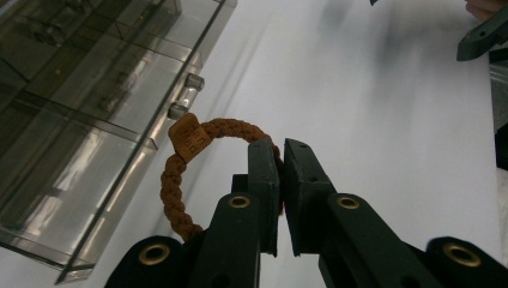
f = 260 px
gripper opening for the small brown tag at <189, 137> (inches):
0.5
